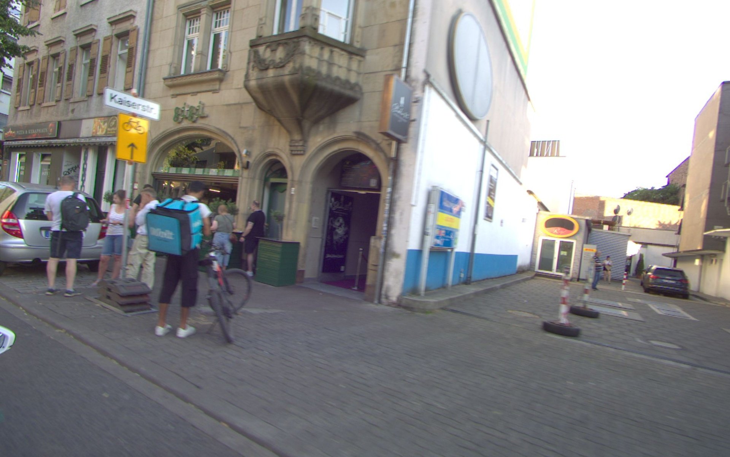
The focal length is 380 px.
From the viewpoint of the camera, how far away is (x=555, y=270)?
2224 cm

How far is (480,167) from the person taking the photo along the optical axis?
11.2 m

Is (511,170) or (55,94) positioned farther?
(55,94)

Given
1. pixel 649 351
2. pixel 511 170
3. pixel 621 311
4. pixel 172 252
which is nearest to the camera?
pixel 172 252

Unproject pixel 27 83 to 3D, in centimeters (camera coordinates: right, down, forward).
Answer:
(-1645, -720, 1818)

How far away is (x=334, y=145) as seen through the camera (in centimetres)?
862

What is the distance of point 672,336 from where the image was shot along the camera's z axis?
25.4 feet

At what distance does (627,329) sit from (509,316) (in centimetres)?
262

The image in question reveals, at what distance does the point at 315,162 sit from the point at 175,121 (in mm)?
5472

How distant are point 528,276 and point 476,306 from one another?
11.6m

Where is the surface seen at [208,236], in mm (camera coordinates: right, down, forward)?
(-1916, -28, 4557)

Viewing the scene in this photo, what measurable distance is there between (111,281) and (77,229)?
132 centimetres

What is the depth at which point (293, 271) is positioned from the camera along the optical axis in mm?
8629

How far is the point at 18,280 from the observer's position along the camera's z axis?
633 cm

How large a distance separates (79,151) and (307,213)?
12.8m

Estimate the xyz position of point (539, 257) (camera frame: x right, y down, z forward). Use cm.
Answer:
(1048, 109, 2269)

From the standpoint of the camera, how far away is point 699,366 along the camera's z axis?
5553 mm

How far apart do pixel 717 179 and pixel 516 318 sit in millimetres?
26308

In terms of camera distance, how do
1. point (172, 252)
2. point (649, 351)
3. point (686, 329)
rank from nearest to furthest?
1. point (172, 252)
2. point (649, 351)
3. point (686, 329)

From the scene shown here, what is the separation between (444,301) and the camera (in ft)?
25.5

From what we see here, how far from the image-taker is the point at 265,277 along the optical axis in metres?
8.50

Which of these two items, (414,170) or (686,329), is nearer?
(414,170)

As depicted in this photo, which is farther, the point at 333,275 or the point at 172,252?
the point at 333,275
